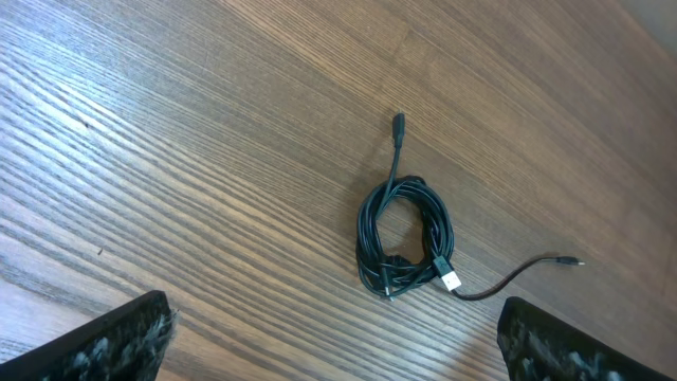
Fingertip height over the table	18.0 cm
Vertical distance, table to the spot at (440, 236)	1.8 cm
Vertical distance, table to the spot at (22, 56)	0.0 cm
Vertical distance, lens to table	27.3 cm
